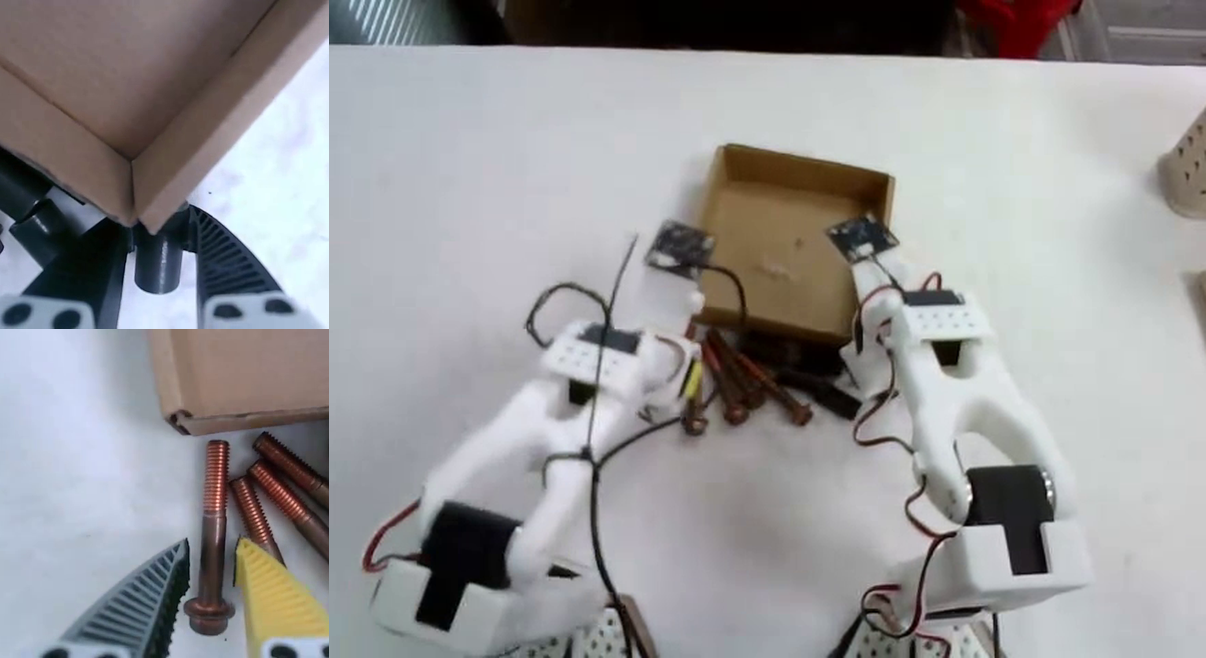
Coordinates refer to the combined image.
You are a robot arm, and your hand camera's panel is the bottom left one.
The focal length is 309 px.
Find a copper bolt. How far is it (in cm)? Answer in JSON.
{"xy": [214, 514], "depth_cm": 12.4}
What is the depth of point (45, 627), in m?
0.144
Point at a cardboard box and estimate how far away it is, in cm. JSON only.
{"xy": [296, 370], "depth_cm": 12.9}
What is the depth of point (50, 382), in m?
0.136
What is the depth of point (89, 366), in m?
0.135
